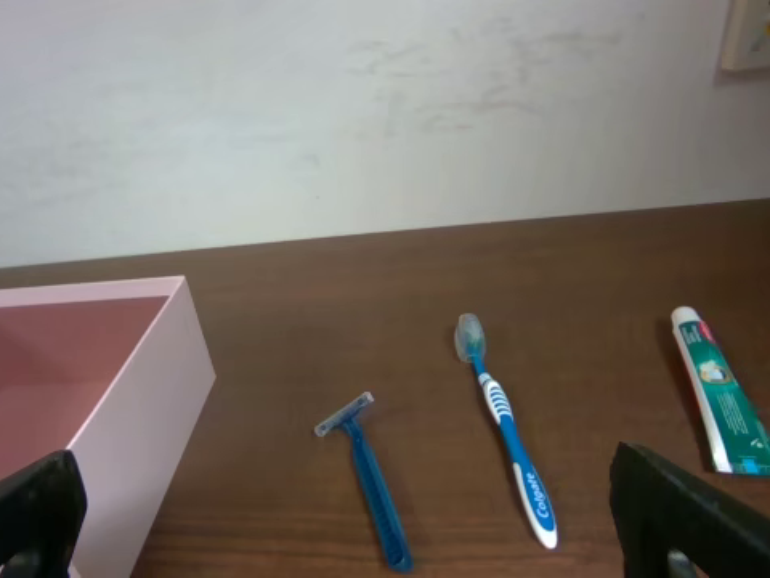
<question>sideways move needed to align with the toothpaste tube? I need it in cm. Round it. Use signs: + is right.</question>
<answer>+22</answer>
<question>Which way should the end effector shift to line up with the toothbrush near (470, 342), left or right?</question>
<answer>right</answer>
<question>Please estimate how far the blue razor near (342, 419) lies ahead of the gripper tips along its pointing axis. I need it in cm. Round it.</question>
<answer>21</answer>
